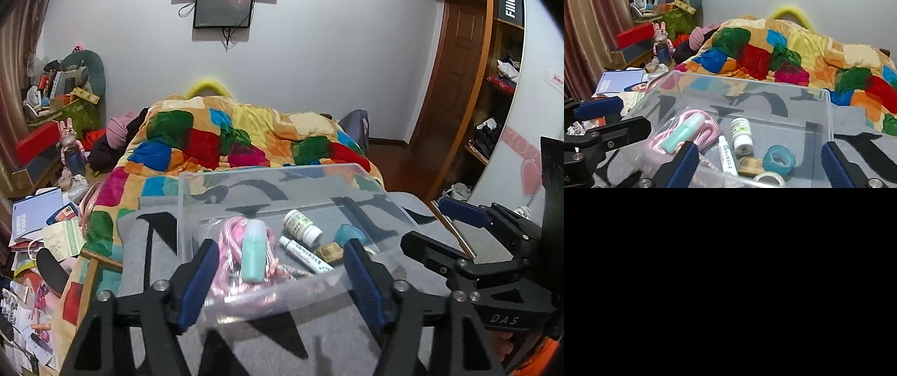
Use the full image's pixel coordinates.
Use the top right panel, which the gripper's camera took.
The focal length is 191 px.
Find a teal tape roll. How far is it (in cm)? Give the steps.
Position in the image: (778, 159)
Edge pixels: (764, 155), (795, 165)
Size in the image = sqrt((795 - 764)^2 + (165 - 155)^2) = 33 px
Physical size ≈ 3.9 cm
Distance from the camera = focal length * physical size / size in the image = 191 * 3.9 / 33 = 22.6 cm
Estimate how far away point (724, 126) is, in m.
0.302
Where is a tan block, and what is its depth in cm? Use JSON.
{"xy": [751, 166], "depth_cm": 22.6}
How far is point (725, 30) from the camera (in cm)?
75.9
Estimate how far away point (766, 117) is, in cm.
31.0
